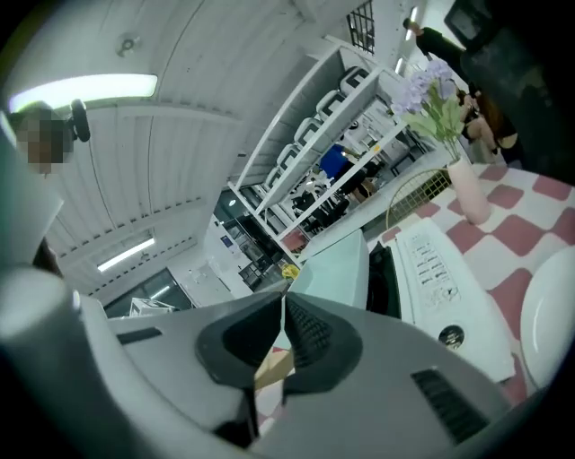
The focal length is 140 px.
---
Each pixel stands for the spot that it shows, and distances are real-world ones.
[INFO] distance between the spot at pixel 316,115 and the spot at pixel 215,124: 1.44 meters
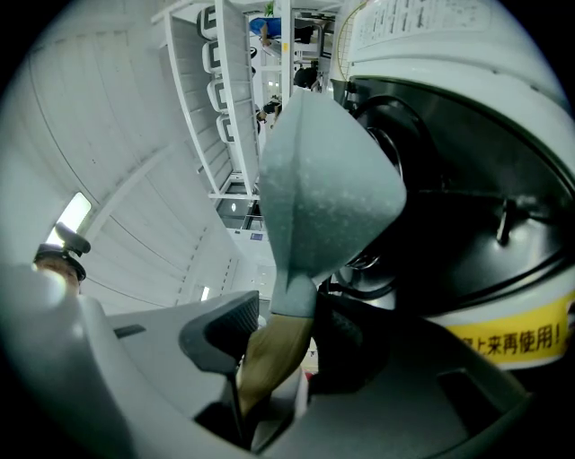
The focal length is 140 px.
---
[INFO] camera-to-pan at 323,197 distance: 0.06 meters
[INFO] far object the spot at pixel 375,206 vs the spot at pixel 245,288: the spot at pixel 245,288
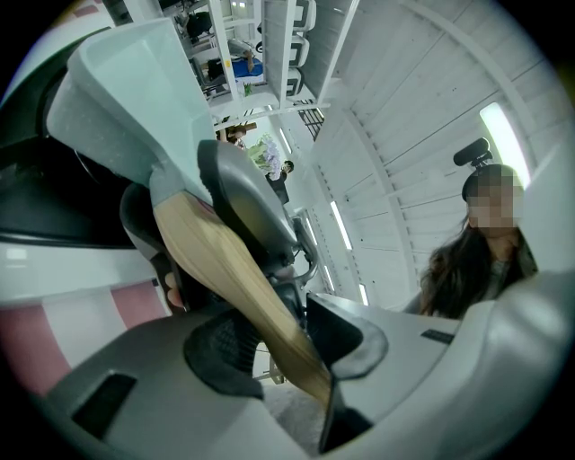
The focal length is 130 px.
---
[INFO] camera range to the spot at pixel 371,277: 3.04 meters
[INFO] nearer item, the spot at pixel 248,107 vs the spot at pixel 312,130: the spot at pixel 248,107
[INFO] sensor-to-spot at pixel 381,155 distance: 1.71 meters
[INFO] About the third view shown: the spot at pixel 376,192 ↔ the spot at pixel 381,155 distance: 0.66 meters
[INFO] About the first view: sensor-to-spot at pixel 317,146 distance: 1.19 meters
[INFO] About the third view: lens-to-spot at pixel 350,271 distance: 3.78 meters
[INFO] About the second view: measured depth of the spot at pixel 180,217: 2.08 meters
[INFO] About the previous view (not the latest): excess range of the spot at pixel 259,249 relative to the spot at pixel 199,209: 2.27 meters
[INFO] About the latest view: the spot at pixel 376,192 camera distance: 2.14 meters
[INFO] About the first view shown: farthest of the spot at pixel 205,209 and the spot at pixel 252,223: the spot at pixel 252,223
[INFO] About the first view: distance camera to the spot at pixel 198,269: 3.73 meters
